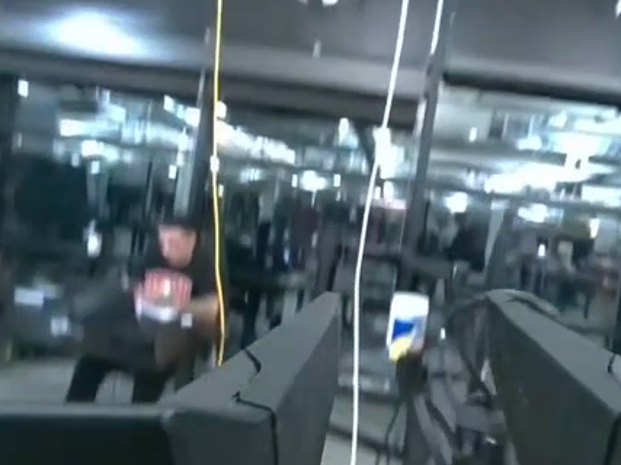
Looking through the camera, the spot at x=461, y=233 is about 11.0 feet away.
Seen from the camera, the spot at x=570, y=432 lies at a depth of 0.2 feet.
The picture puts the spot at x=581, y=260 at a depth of 10.5 feet.
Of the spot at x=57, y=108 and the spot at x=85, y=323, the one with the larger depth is the spot at x=57, y=108.
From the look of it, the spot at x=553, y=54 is 10.0 feet from the camera.
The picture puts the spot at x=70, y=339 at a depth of 6.7 feet.
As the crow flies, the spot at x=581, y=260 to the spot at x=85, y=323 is 10.2 feet.
